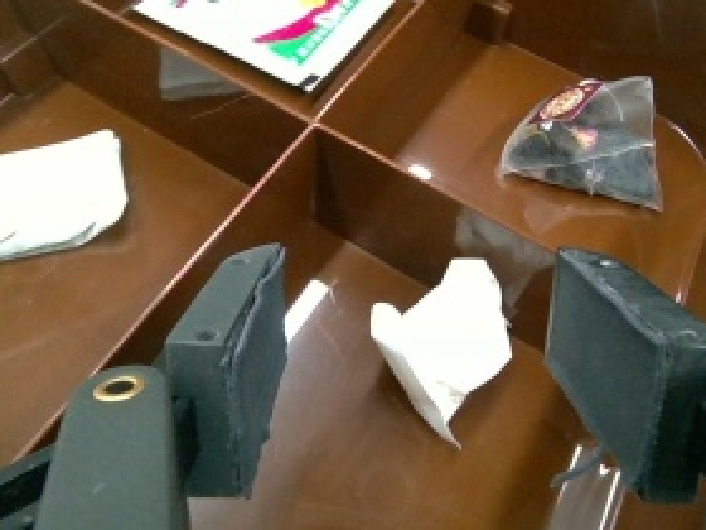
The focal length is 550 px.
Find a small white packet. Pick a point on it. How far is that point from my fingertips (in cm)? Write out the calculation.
Where the fingertips would meet: pixel (417, 294), depth ≈ 11.4 cm
Small white packet: pixel (442, 341), depth ≈ 14.1 cm
Ahead = object depth − fingertip depth = 14.1 − 11.4 = 2.7 cm
Right of the fingertips ≈ 0.9 cm
Down from the fingertips ≈ 1.4 cm
Distance = √(ahead² + right² + down²) = √(2.7² + 0.9² + 1.4²) = 3.2 cm
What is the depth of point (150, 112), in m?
0.19
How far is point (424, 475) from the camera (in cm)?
15.2
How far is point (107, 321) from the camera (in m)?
0.16
